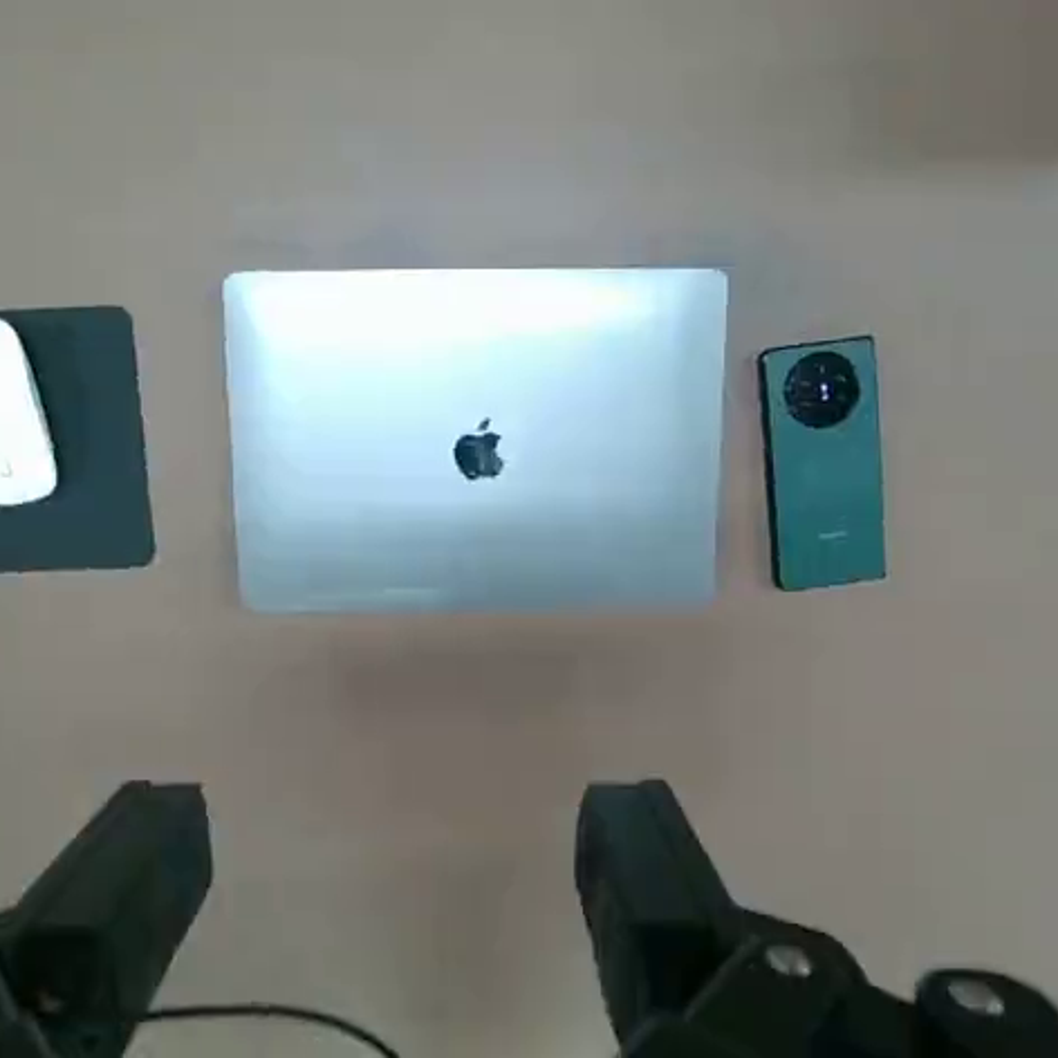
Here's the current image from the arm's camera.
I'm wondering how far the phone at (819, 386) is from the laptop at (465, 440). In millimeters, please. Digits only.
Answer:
223
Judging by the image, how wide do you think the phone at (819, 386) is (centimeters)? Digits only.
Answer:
7.3
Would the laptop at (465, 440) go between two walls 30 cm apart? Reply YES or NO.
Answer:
YES
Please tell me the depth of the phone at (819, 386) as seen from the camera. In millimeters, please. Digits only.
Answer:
539
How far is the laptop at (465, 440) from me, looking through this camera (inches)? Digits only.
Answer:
21.3
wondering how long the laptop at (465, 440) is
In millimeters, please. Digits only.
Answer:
304
